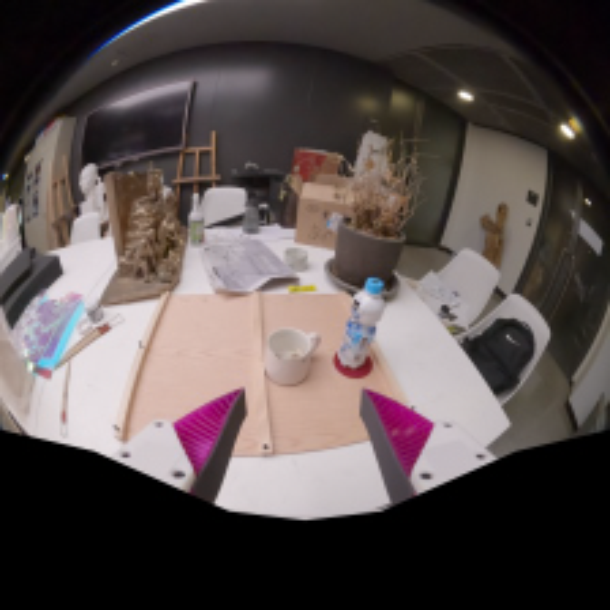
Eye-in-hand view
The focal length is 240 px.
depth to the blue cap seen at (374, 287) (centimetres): 39.3
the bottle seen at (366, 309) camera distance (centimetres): 40.5
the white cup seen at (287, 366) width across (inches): 3.0
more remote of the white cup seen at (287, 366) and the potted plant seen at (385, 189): potted plant
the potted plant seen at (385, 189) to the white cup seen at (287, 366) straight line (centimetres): 62.3
